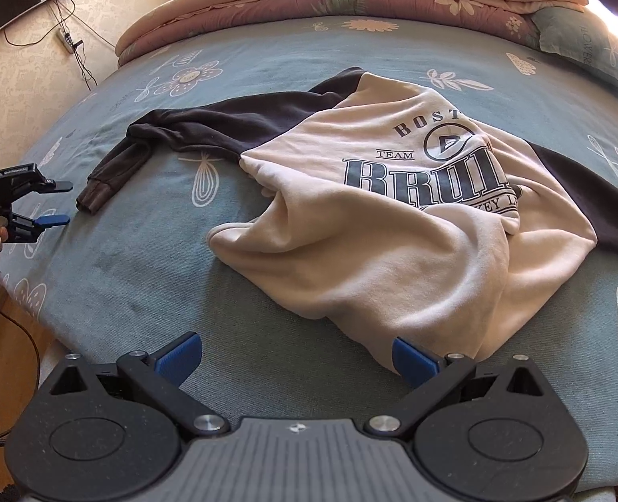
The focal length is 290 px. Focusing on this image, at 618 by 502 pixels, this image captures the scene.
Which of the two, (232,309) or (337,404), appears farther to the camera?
(232,309)

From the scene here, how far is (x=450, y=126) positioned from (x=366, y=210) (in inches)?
7.15

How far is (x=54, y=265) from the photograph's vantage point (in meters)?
0.31

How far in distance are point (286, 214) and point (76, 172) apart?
0.50m

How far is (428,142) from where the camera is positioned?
11.32 inches

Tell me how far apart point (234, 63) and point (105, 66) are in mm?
1603

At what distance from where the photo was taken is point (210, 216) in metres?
0.29

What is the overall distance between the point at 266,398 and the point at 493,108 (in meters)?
0.46

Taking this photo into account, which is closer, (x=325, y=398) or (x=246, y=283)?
(x=325, y=398)

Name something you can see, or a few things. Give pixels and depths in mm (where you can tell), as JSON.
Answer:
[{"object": "pillow", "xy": [579, 36]}, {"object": "blue bedspread", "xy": [268, 56], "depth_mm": 534}, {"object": "ribbed cuff", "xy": [90, 197], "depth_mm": 341}, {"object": "rolled pink floral quilt", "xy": [347, 5]}, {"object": "cream sweatshirt", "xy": [387, 240], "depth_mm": 189}]

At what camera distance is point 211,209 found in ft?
0.97

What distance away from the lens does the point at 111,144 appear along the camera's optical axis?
0.45m

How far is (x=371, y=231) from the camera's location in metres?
0.20

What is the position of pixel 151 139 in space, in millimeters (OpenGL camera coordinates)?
(-234, 172, -382)

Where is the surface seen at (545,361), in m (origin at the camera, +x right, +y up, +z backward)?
(0.184, -0.081, -0.163)

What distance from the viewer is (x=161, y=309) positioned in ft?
0.80

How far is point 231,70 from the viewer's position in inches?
20.54

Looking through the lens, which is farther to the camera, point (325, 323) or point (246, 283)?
point (246, 283)
